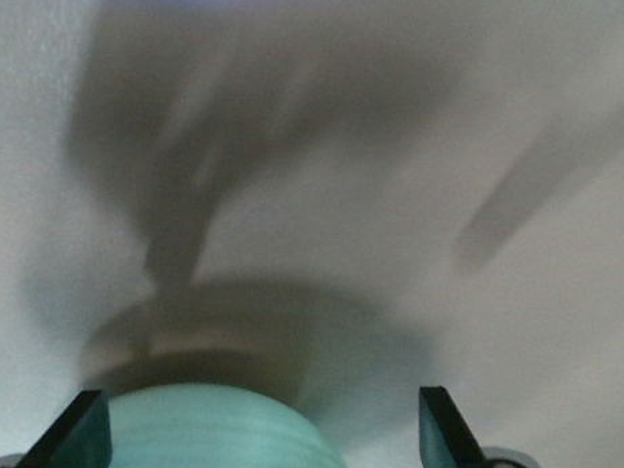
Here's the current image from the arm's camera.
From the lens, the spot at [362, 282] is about 169 mm away.
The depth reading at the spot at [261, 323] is 177 mm.
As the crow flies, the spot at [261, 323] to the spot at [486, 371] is 92 mm.
